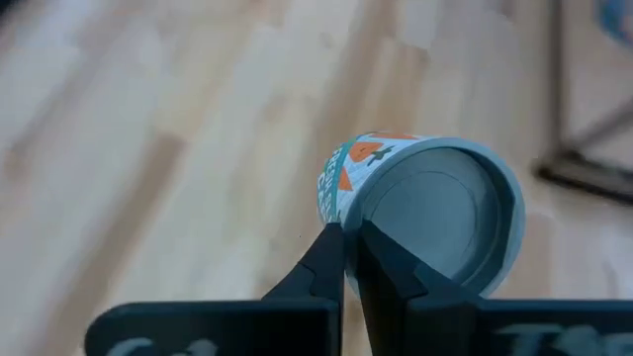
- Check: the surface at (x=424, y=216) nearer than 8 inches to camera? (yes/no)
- Yes
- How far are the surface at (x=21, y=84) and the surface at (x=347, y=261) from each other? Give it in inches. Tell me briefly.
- roughly 13.7 inches
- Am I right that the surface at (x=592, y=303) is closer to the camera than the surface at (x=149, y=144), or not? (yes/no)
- Yes
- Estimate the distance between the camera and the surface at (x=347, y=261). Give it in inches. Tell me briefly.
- 3.8 inches or so.
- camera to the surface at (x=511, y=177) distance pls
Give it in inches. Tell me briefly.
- Somewhere near 4.6 inches.
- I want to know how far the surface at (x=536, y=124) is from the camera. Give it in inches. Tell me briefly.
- Its depth is about 12.1 inches.
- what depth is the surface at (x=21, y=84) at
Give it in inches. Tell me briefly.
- The surface at (x=21, y=84) sits about 11.1 inches away.
